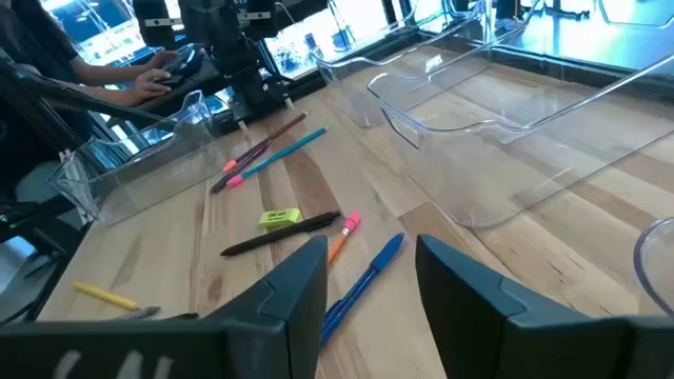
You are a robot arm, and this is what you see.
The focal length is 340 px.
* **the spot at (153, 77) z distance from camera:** 984 mm
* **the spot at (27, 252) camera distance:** 2656 mm
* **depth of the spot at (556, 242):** 255 mm
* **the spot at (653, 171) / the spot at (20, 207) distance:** 1038 mm
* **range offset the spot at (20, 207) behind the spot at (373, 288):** 435 mm
